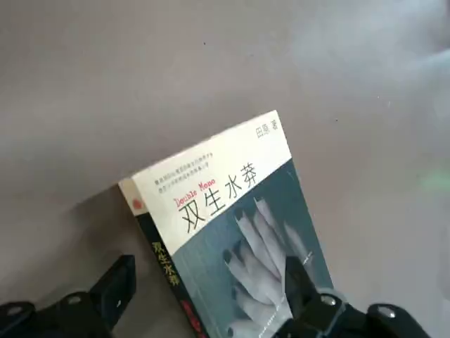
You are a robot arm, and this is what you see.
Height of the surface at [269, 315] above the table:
3.0 cm
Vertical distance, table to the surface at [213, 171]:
2.7 cm
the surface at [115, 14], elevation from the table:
0.0 cm
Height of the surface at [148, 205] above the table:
3.9 cm
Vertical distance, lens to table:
18.1 cm
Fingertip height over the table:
5.0 cm
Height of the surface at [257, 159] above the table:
2.0 cm
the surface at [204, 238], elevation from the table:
3.3 cm
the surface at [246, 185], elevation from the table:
2.3 cm
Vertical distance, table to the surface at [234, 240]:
2.8 cm
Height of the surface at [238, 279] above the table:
3.1 cm
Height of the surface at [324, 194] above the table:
0.0 cm
